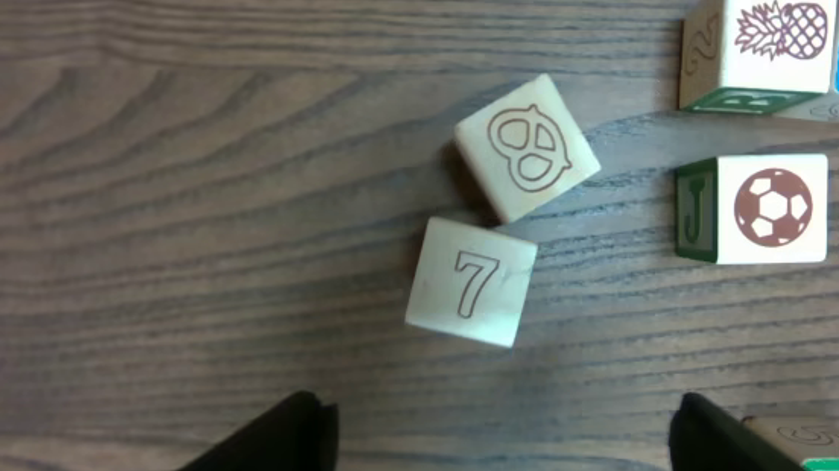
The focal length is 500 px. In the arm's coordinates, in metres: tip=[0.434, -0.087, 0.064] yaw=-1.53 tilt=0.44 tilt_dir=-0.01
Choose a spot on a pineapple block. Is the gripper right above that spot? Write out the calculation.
Pineapple block: at (756, 47)
Where the gripper would land: (478, 346)
Offset right in the picture ~ 0.073 m
Offset up in the picture ~ 0.086 m
Picture right, in the arm's axes = (cos(yaw), sin(yaw)) = (cos(-1.53), sin(-1.53)) = (0.041, -0.999)
Picture up, in the arm's axes = (-sin(yaw), cos(yaw)) = (0.999, 0.041)
Move = offset right * picture right + offset up * picture up = 0.073 * (0.041, -0.999) + 0.086 * (0.999, 0.041) = (0.089, -0.069) m
Target = tip + move = (0.434, -0.087) + (0.089, -0.069) = (0.523, -0.156) m
Distance to move = sqrt(0.089**2 + (-0.069)**2) = 0.113 m
Lined up (within 0.02 m)? 0.113 >= 0.02, so no
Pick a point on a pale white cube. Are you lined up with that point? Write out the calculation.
Pale white cube: at (476, 262)
Where the gripper would land: (478, 346)
Offset right in the picture ~ -0.002 m
Offset up in the picture ~ 0.029 m
Picture right, in the arm's axes = (cos(yaw), sin(yaw)) = (cos(-1.53), sin(-1.53)) = (0.041, -0.999)
Picture up, in the arm's axes = (-sin(yaw), cos(yaw)) = (0.999, 0.041)
Move = offset right * picture right + offset up * picture up = -0.002 * (0.041, -0.999) + 0.029 * (0.999, 0.041) = (0.029, 0.003) m
Target = tip + move = (0.434, -0.087) + (0.029, 0.003) = (0.463, -0.084) m
Distance to move = sqrt(0.029**2 + 0.003**2) = 0.029 m
Lined up (within 0.02 m)? 0.029 >= 0.02, so no
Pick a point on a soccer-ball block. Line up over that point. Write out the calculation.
Soccer-ball block: at (753, 198)
Where the gripper would land: (478, 346)
Offset right in the picture ~ 0.073 m
Offset up in the picture ~ 0.047 m
Picture right, in the arm's axes = (cos(yaw), sin(yaw)) = (cos(-1.53), sin(-1.53)) = (0.041, -0.999)
Picture up, in the arm's axes = (-sin(yaw), cos(yaw)) = (0.999, 0.041)
Move = offset right * picture right + offset up * picture up = 0.073 * (0.041, -0.999) + 0.047 * (0.999, 0.041) = (0.050, -0.071) m
Target = tip + move = (0.434, -0.087) + (0.050, -0.071) = (0.484, -0.158) m
Distance to move = sqrt(0.050**2 + (-0.071)**2) = 0.087 m
Already lined up (within 0.02 m)? 0.087 >= 0.02, so no
